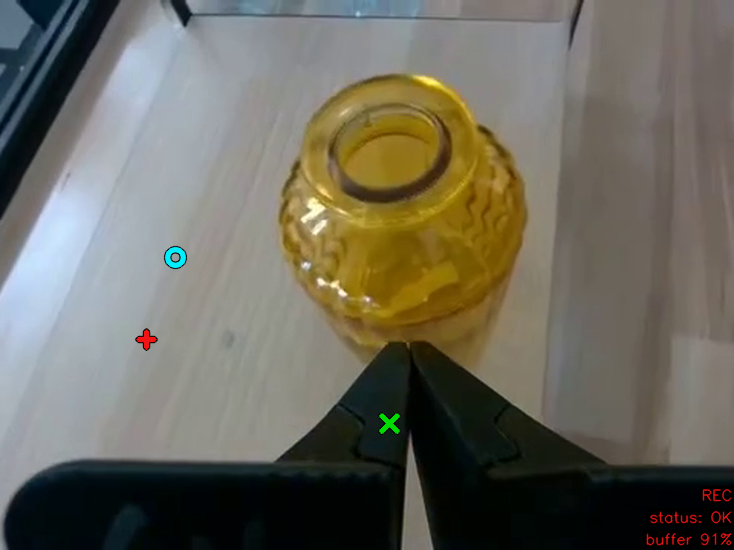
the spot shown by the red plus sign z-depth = 20.0 centimeters
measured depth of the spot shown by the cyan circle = 21.3 centimeters
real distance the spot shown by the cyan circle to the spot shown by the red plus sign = 3.7 centimeters
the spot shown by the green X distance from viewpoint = 6.8 centimeters
